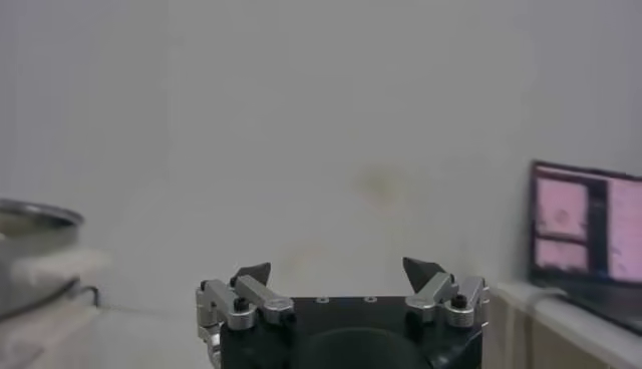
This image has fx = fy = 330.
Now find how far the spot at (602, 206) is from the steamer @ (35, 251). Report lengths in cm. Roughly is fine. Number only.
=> 96
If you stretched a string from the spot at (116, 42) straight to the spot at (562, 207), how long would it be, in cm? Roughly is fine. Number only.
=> 97
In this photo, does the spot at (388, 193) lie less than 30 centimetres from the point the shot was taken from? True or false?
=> False
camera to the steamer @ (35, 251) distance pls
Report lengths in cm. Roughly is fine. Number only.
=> 31
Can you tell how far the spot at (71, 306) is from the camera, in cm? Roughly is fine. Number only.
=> 35
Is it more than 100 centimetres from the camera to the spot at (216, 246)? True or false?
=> False
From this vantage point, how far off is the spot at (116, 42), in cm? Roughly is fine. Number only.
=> 64
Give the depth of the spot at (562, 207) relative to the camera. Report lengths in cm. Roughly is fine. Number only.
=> 69
